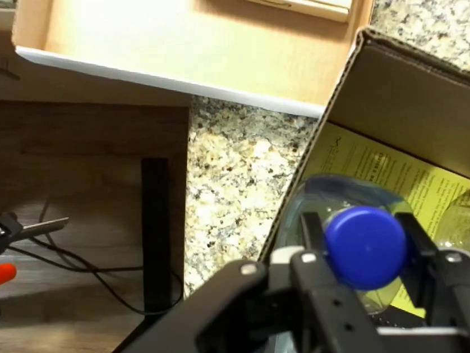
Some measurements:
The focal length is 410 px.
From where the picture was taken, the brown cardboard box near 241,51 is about 42.9 cm away.
